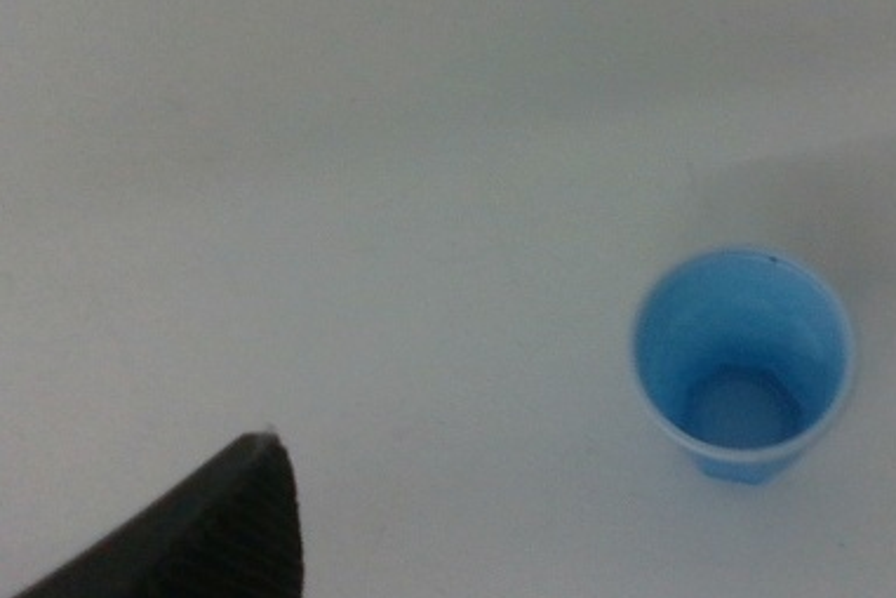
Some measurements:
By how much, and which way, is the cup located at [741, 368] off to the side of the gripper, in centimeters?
right by 6.2 cm
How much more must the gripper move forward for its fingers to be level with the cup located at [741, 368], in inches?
10.2 in
